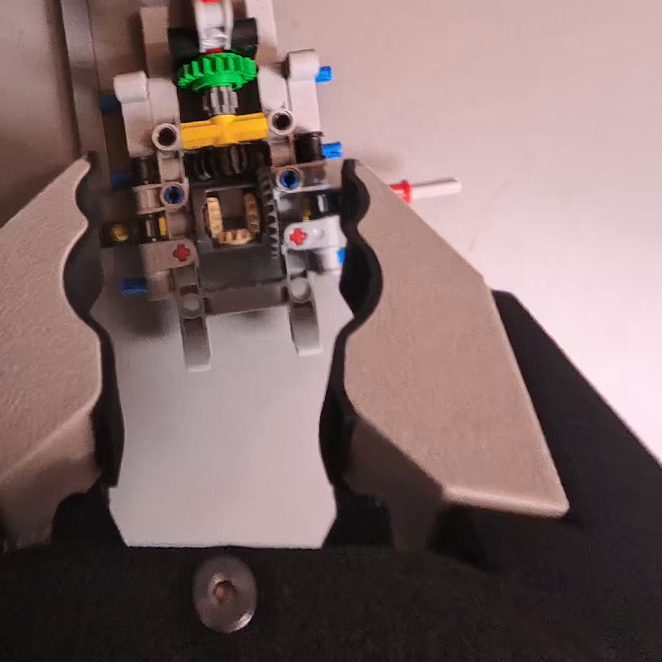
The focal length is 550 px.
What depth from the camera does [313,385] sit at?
0.189 metres

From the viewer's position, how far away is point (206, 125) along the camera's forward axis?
13.9 centimetres

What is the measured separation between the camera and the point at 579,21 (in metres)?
0.184

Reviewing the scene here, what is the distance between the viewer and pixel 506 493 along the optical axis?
0.236 feet

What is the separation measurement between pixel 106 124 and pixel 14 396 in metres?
0.117

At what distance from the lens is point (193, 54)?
135 mm

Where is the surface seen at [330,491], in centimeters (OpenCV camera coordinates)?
(-0.3, 4.9, 19.7)

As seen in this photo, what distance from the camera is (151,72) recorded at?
5.71 inches

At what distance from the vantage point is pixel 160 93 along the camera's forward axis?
0.457 feet

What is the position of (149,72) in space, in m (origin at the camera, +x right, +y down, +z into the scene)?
(-0.054, -0.077, 0.145)

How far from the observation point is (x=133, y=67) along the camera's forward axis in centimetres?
15.3

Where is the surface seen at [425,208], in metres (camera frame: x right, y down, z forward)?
(0.030, -0.042, 0.186)

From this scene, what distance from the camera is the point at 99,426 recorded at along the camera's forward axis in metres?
0.070
